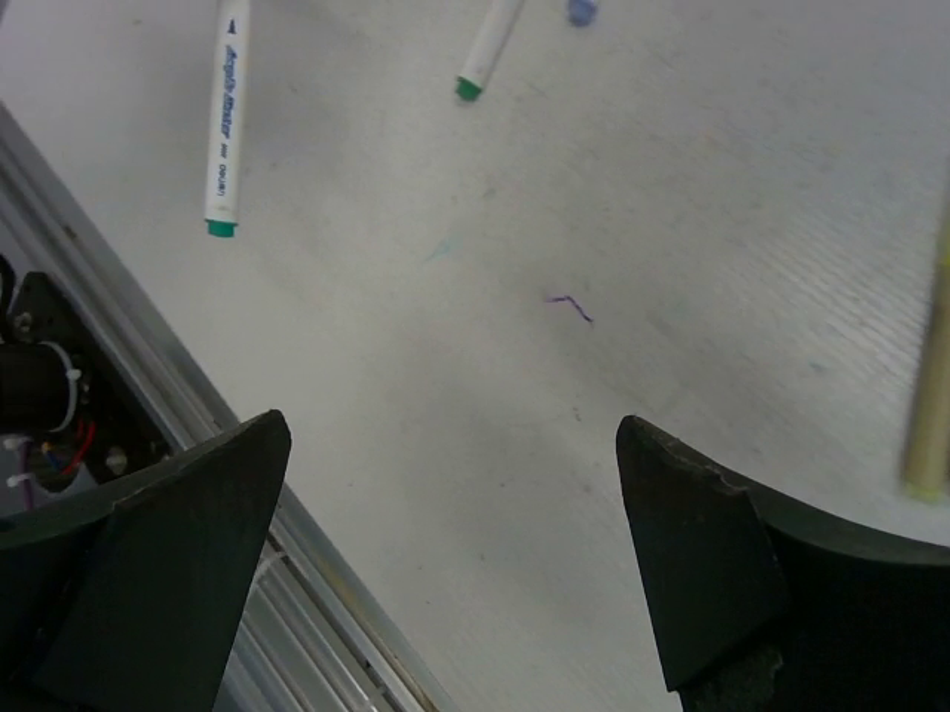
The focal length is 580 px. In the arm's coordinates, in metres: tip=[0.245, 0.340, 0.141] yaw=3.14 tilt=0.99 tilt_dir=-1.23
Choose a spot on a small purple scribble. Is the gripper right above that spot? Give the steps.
Small purple scribble: at (552, 300)
Going straight down, the gripper lands at: (590, 407)
Gap right in the image ≈ -0.017 m
Gap up in the image ≈ 0.048 m
Image right, in the arm's axes = (cos(yaw), sin(yaw)) = (cos(3.14), sin(3.14)) = (-1.000, 0.002)
Image up, in the arm's axes = (-sin(yaw), cos(yaw)) = (-0.002, -1.000)
Move = gap right × image right + gap up × image up = -0.017 × (-1.000, 0.002) + 0.048 × (-0.002, -1.000) = (0.017, -0.048) m
New position = tip + move = (0.245, 0.340) + (0.017, -0.048) = (0.262, 0.292) m
Length of the move = √(0.017² + (-0.048)²) = 0.051 m
Lined up (within 0.02 m)? 0.051 ≥ 0.02, so no
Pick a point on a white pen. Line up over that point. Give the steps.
White pen: at (229, 95)
Going straight down, the gripper lands at: (590, 407)
Gap right in the image ≈ -0.105 m
Gap up in the image ≈ 0.118 m
Image right, in the arm's axes = (cos(yaw), sin(yaw)) = (cos(3.14), sin(3.14)) = (-1.000, 0.002)
Image up, in the arm's axes = (-sin(yaw), cos(yaw)) = (-0.002, -1.000)
Move = gap right × image right + gap up × image up = -0.105 × (-1.000, 0.002) + 0.118 × (-0.002, -1.000) = (0.105, -0.118) m
New position = tip + move = (0.245, 0.340) + (0.105, -0.118) = (0.350, 0.222) m
Length of the move = √(0.105² + (-0.118)²) = 0.158 m
Lined up already (within 0.02 m)? 0.158 ≥ 0.02, so no
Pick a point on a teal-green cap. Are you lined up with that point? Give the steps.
Teal-green cap: at (466, 89)
Going straight down, the gripper lands at: (590, 407)
Gap right in the image ≈ -0.055 m
Gap up in the image ≈ 0.149 m
Image right, in the arm's axes = (cos(yaw), sin(yaw)) = (cos(3.14), sin(3.14)) = (-1.000, 0.002)
Image up, in the arm's axes = (-sin(yaw), cos(yaw)) = (-0.002, -1.000)
Move = gap right × image right + gap up × image up = -0.055 × (-1.000, 0.002) + 0.149 × (-0.002, -1.000) = (0.055, -0.149) m
New position = tip + move = (0.245, 0.340) + (0.055, -0.149) = (0.300, 0.191) m
Length of the move = √(0.055² + (-0.149)²) = 0.159 m
Lined up (within 0.02 m)? 0.159 ≥ 0.02, so no
